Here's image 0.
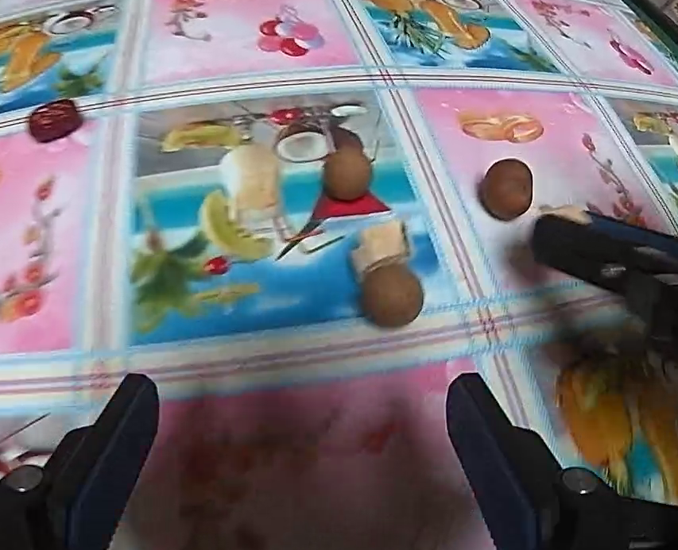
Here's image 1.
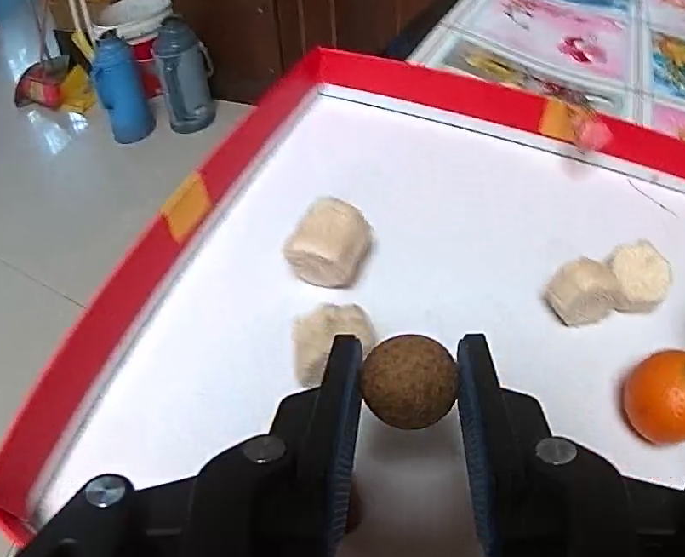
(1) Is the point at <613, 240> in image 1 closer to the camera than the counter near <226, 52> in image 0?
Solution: Yes
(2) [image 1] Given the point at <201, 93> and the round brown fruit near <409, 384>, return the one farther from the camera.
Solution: The point at <201, 93>
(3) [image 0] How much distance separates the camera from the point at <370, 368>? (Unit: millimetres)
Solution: Around 167 millimeters
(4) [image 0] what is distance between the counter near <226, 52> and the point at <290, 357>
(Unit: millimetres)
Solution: Around 184 millimeters
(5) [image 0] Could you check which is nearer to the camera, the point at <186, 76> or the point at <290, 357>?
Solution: The point at <290, 357>
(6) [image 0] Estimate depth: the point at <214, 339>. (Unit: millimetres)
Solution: Around 166 millimeters
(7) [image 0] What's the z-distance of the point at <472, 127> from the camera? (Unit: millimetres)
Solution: Around 241 millimeters
